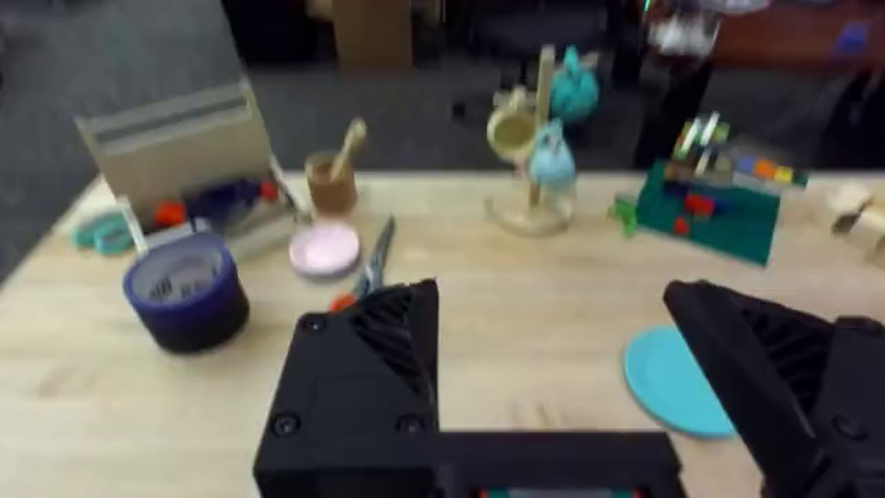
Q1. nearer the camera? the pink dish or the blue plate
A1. the blue plate

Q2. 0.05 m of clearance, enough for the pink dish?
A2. no

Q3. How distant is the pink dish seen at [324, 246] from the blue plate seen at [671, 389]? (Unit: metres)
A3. approx. 0.392 m

